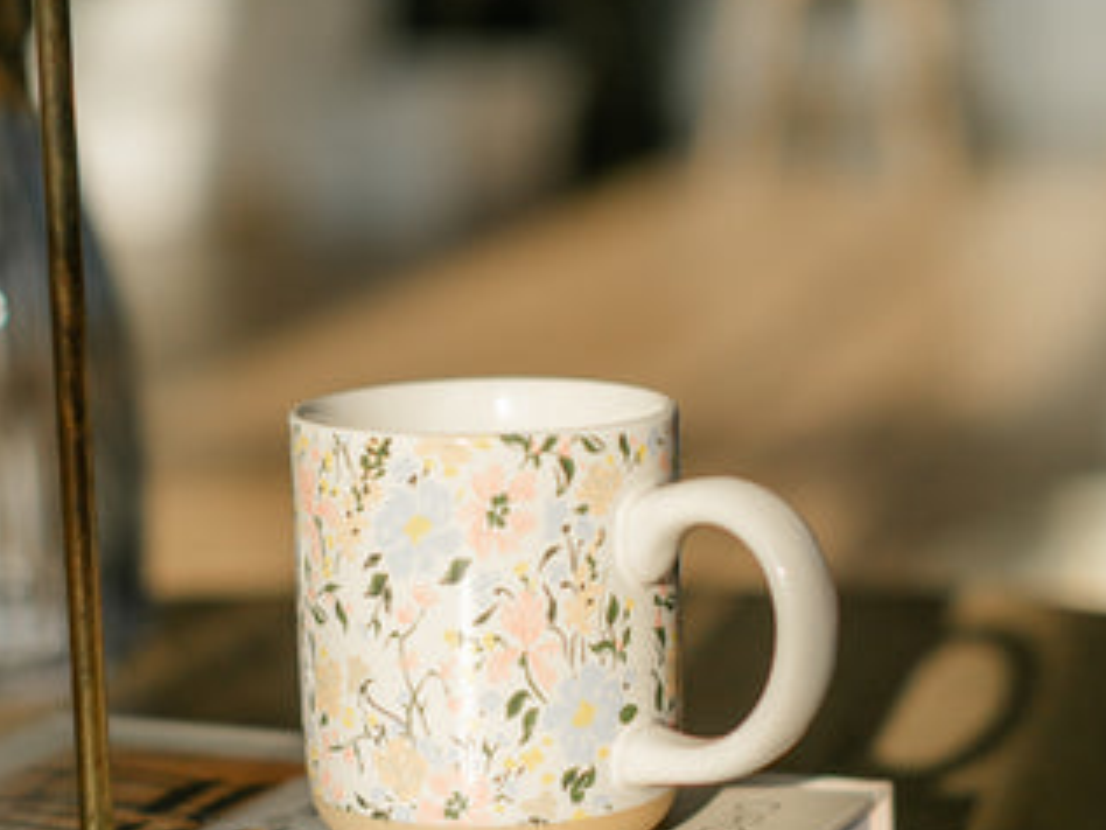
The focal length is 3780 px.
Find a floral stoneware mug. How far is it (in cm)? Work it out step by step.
Pixel: (523, 618)
Opposite edges: (299, 534), (803, 723)
Span in pixels = √((803 − 299)² + (723 − 534)²) = 538 px
Actual span ≈ 12.0 cm
Distance = focal length × actual span / span in pixels = 3780 × 12.0 / 538 = 84.3 cm
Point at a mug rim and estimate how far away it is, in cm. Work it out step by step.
Pixel: (488, 407)
Opposite edges: (292, 411), (673, 404)
Span in pixels = √((673 − 292)² + (411 − 404)²) = 381 px
Actual span ≈ 9.3 cm
Distance = focal length × actual span / span in pixels = 3780 × 9.3 / 381 = 92.3 cm
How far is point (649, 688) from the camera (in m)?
0.85
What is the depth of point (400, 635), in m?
0.84
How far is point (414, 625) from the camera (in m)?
0.84
